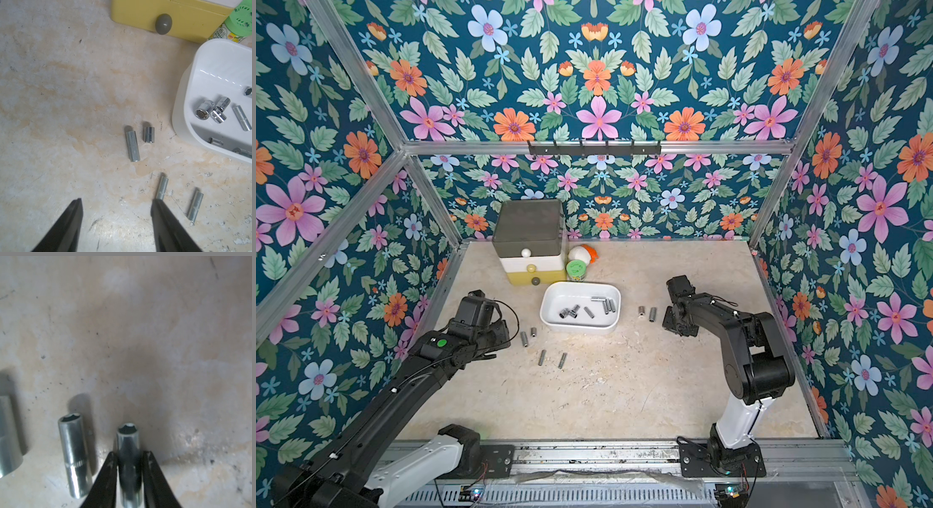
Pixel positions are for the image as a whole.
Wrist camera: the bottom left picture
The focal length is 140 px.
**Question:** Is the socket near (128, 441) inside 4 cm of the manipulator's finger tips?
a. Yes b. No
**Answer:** a

